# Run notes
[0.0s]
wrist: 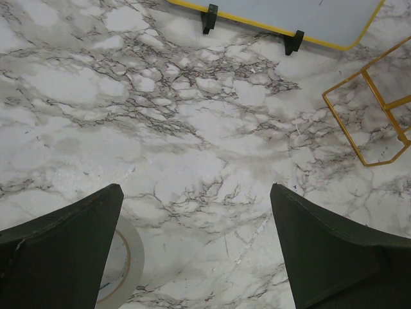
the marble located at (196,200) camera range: 13 in
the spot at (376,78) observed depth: 19 in
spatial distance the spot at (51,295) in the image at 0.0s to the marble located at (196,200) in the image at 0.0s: 10 in
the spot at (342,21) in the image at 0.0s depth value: 16 in
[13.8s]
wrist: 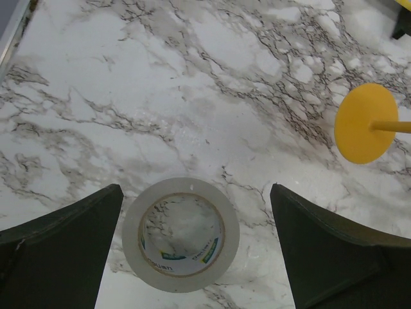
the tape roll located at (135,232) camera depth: 9 in
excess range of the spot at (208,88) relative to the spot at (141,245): 2 in
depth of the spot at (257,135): 11 in
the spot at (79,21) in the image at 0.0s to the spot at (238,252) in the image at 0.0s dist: 15 in
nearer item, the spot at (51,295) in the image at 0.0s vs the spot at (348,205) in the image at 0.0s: the spot at (51,295) in the image at 0.0s
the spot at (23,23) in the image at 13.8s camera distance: 10 in
